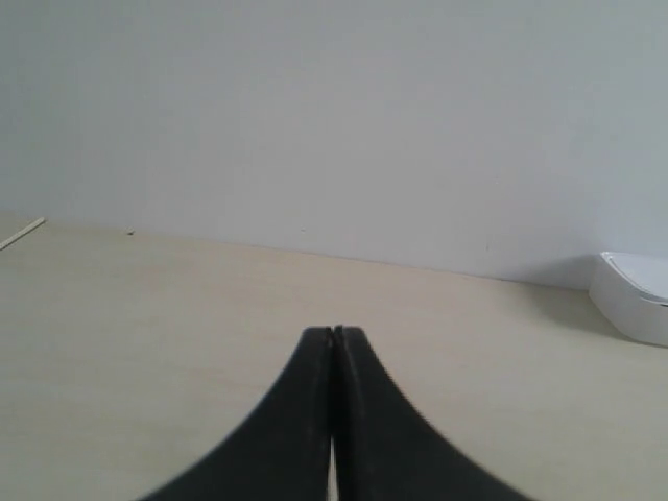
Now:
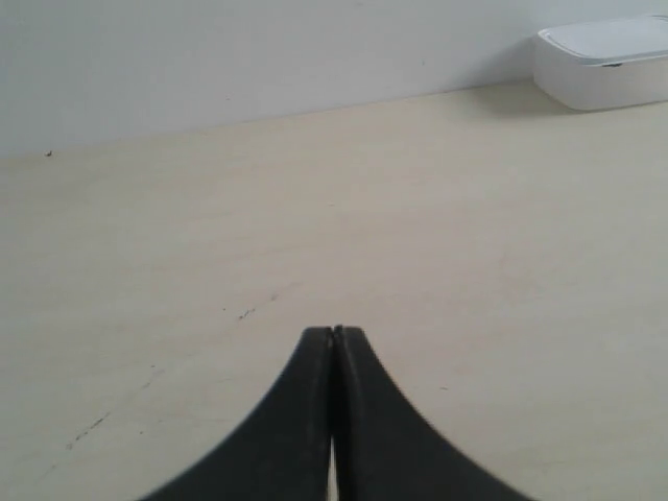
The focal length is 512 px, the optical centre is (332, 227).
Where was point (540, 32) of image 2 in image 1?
[603, 253]
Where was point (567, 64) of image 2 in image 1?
[625, 291]
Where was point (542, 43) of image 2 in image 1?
[603, 264]
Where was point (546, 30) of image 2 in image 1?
[609, 253]
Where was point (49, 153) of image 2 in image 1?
[131, 232]
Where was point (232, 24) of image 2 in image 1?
[328, 171]
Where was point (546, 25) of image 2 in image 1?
[610, 248]
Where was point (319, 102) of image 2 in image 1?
[382, 255]
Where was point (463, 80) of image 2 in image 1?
[521, 275]
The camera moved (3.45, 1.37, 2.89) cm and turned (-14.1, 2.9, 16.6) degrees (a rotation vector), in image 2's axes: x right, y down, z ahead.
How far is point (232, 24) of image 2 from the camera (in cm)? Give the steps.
Match in image 1: (328, 171)
Lens distortion: small
With the camera's turn undone = (328, 171) rotated by (14.1, -2.9, -16.6) degrees = (265, 46)
Parallax in x = 265 − 232 = 33 px
Pixels from centre = 265 − 332 = -67 px
Depth = (focal length × move right − pixels from centre × move ahead) ÷ parallax = (512 × 3.45 − (-67) × 2.89) ÷ 33 = (1766.4 − (-193.63)) ÷ 33 = 1960.03 ÷ 33 = 59.4 cm
